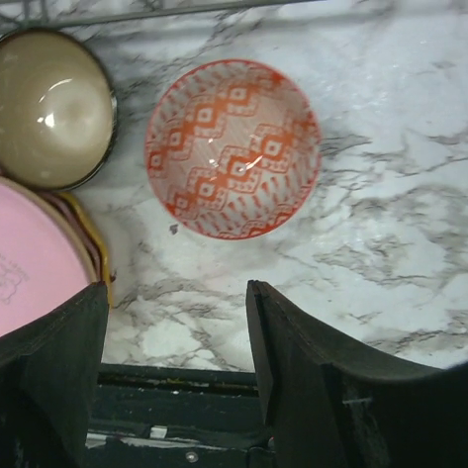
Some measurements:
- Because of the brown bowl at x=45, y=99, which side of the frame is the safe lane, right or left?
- right
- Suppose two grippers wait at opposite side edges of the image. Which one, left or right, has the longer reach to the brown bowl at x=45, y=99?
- right
